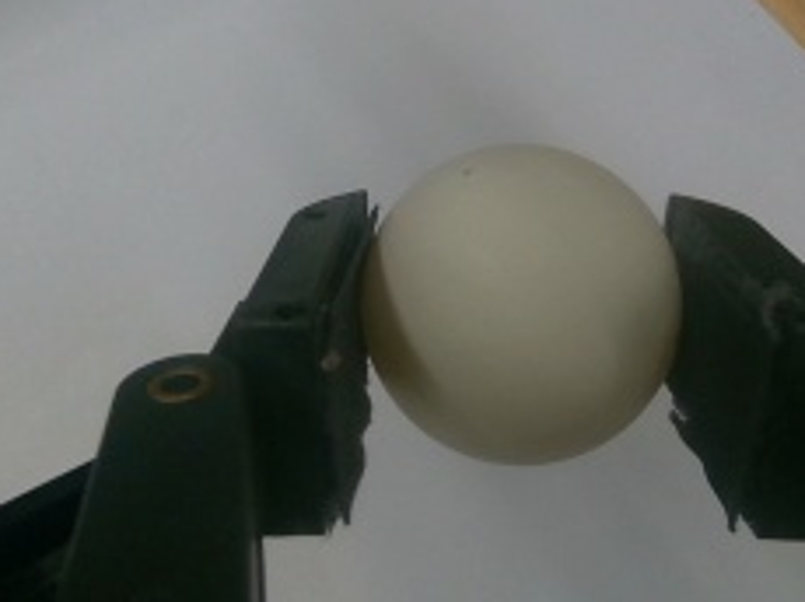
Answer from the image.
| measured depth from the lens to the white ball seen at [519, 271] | 8.5 cm |
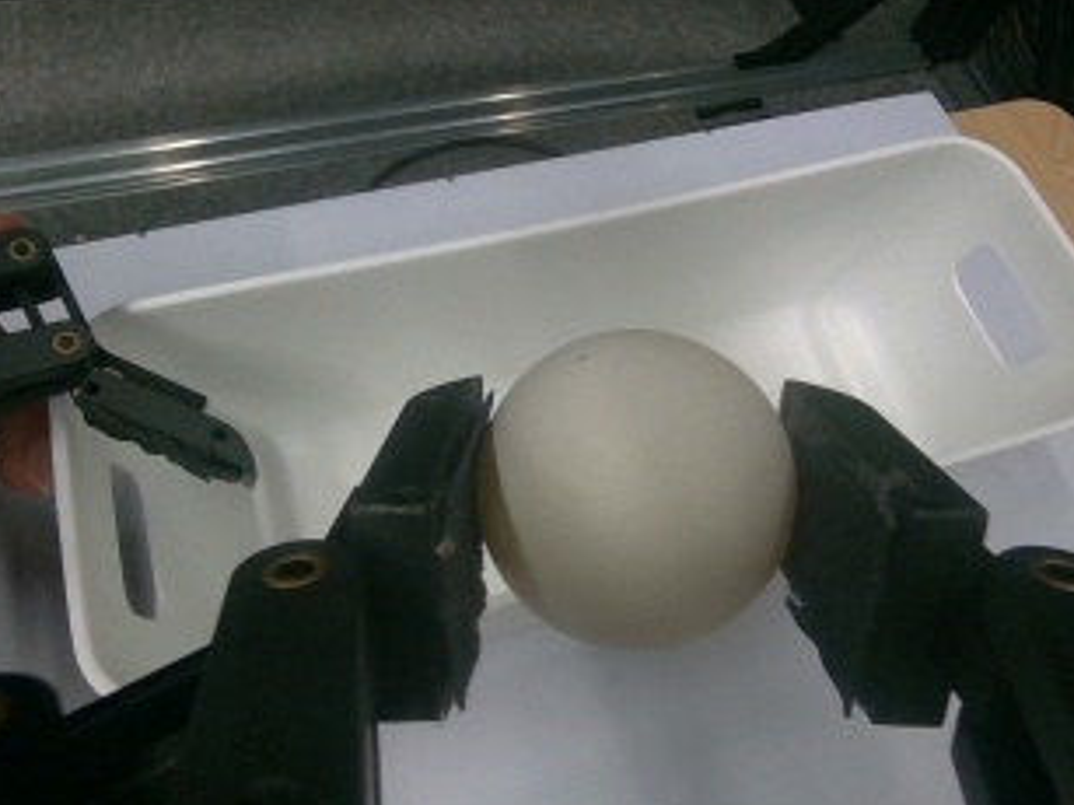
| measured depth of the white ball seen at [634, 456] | 8.4 cm |
